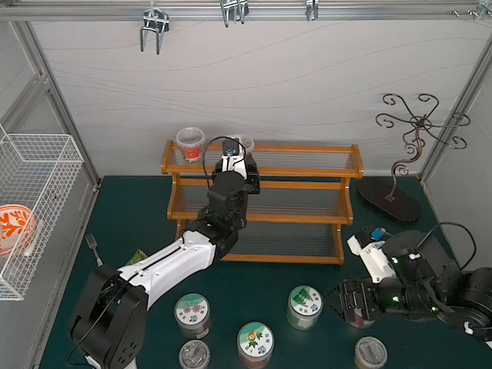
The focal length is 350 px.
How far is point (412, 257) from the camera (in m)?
0.465
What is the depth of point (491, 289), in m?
0.428
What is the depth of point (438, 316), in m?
0.449
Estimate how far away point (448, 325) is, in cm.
45.8
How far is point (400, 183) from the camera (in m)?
1.112
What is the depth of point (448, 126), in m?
1.098
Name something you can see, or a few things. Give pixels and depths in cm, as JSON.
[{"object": "metal scroll hook stand", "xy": [414, 140], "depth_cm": 86.2}]
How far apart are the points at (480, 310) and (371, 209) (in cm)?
77.6
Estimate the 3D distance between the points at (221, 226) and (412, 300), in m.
0.356
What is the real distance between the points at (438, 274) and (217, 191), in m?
0.370
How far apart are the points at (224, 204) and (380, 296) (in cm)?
30.1
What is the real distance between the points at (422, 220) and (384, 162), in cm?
22.9
